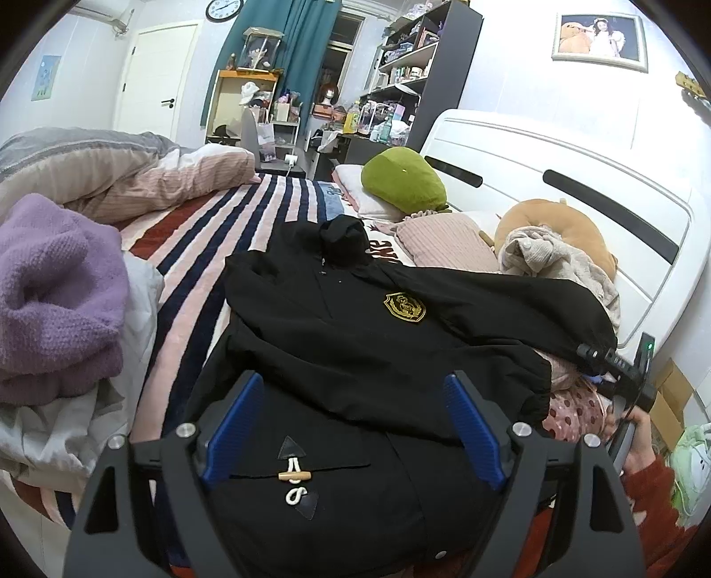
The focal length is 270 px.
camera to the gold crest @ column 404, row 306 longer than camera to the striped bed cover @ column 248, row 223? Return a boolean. false
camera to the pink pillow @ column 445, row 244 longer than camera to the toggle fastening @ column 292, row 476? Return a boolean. true
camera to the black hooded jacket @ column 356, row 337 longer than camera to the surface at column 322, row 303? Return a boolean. false
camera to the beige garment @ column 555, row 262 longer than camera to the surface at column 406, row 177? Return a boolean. false
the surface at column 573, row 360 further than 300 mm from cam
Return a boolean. true
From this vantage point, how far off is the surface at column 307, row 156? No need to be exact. Measured from the camera, the surface at column 307, row 156 is 2.74 m away.
